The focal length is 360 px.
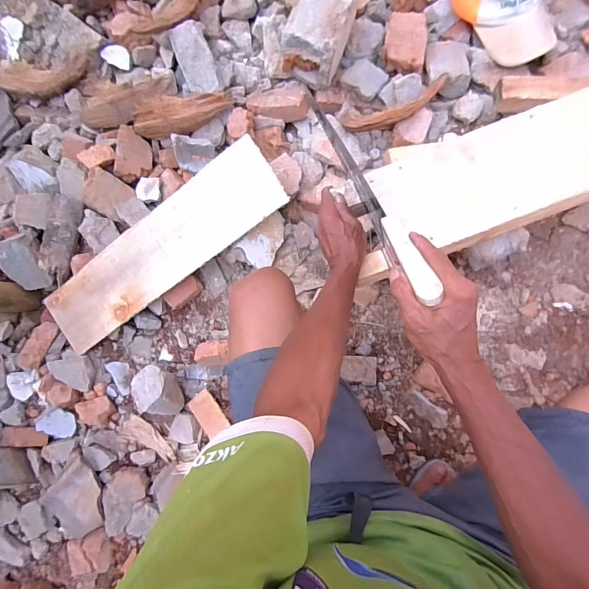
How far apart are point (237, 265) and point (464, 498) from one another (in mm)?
607

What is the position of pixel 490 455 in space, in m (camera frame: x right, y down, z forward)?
(0.183, 0.150, 0.333)

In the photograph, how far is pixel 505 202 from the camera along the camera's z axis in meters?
0.542

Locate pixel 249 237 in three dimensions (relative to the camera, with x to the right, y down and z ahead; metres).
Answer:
(-0.092, -0.116, 0.749)

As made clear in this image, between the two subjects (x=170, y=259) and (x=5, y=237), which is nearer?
(x=170, y=259)

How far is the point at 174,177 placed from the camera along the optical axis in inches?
32.44

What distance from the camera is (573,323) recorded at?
688 millimetres

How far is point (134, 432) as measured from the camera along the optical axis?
0.832 metres

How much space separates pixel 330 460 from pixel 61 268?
73.9cm

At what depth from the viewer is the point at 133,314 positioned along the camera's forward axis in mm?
794

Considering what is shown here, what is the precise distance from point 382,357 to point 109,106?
80.9 cm

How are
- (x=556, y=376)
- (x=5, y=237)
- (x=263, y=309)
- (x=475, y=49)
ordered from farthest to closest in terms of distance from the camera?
(x=5, y=237) → (x=475, y=49) → (x=556, y=376) → (x=263, y=309)

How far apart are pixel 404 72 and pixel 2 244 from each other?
3.114 ft

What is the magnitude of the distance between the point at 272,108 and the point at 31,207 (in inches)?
22.98

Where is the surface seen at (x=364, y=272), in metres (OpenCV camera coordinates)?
(0.107, -0.034, 0.552)

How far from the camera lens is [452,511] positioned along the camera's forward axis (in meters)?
0.479

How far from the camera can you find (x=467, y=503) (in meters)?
0.486

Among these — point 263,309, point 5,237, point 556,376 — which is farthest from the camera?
point 5,237

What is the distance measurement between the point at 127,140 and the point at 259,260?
40.5 cm

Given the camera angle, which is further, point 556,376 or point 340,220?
point 556,376

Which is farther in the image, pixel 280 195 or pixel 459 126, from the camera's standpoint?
pixel 459 126

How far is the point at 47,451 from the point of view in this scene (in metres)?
0.831

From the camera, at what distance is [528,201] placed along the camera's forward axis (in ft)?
1.758
